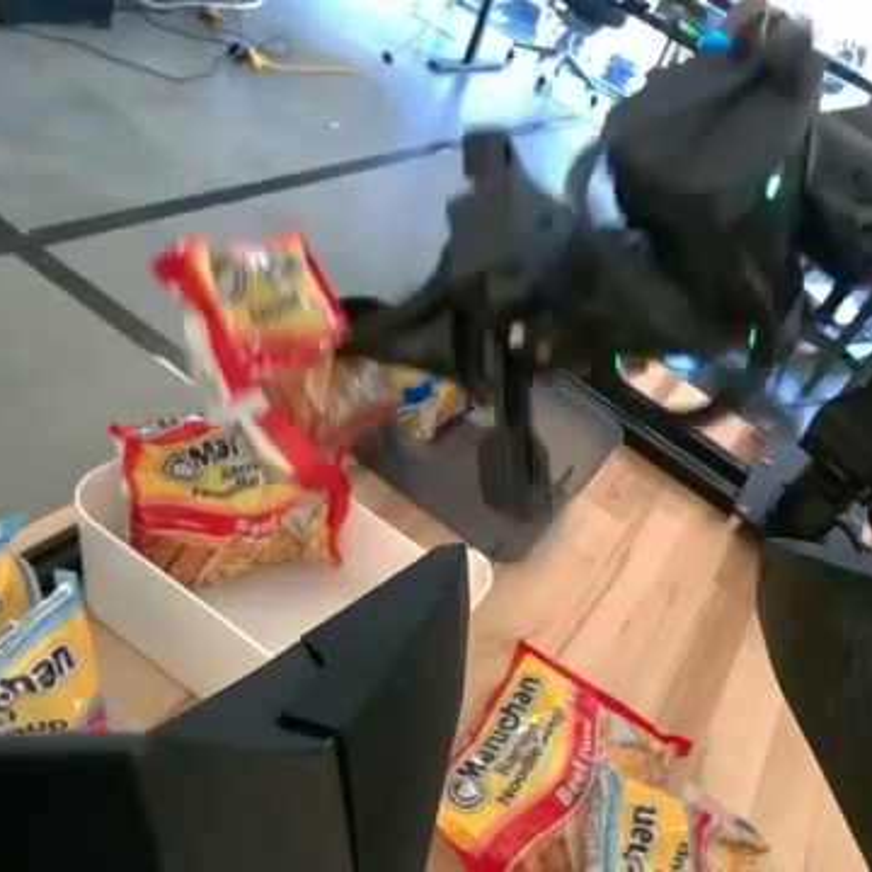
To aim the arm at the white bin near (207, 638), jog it 17.5 cm left and 16.6 cm down.
